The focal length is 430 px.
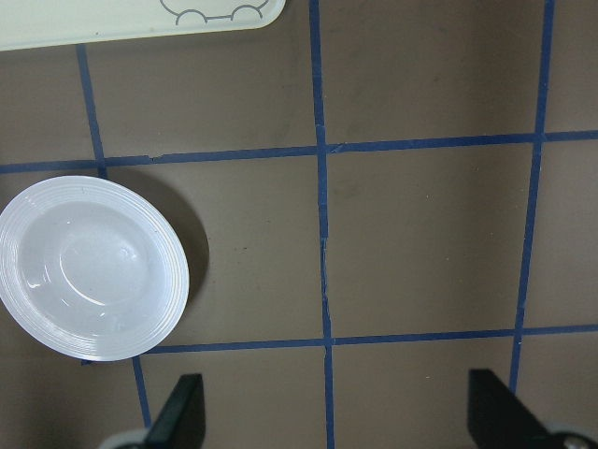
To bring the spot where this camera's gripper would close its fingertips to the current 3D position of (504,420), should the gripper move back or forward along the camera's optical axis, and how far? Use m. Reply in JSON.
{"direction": "back", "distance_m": 0.041}

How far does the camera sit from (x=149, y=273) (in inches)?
19.84

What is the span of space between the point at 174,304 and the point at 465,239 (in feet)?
1.129

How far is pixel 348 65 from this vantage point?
454 mm

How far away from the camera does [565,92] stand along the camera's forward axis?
459 millimetres

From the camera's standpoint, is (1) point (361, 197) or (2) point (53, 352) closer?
(1) point (361, 197)

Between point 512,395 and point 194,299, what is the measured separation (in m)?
0.448

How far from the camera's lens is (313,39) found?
44.7 centimetres

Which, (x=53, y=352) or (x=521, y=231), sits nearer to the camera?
(x=521, y=231)

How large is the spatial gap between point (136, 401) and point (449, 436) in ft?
1.377

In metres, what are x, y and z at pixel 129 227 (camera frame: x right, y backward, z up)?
(-0.191, -0.485, -0.004)

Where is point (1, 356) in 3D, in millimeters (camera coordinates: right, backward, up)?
(-384, -553, -170)

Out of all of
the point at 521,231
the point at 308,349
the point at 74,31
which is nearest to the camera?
the point at 74,31

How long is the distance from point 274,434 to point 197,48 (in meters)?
0.489

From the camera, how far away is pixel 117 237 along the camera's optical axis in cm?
49.6

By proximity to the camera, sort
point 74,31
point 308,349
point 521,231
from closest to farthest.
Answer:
1. point 74,31
2. point 521,231
3. point 308,349

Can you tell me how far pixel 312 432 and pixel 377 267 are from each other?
25.0 cm

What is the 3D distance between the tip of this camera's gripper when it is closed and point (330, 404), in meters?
0.449

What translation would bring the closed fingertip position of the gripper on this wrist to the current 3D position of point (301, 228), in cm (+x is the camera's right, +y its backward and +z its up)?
(-1.1, -34.3, 5.3)

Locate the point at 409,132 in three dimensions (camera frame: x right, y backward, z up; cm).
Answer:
(11.8, -47.2, 10.0)

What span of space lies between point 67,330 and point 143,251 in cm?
13.4

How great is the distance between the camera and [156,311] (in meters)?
0.504

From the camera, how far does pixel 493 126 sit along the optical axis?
0.470 m

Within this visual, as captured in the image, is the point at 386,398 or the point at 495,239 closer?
the point at 495,239

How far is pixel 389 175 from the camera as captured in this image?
486mm

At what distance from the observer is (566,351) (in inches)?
21.51

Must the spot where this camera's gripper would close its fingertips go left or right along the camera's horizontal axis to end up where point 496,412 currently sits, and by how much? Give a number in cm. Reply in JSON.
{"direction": "right", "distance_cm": 4.4}
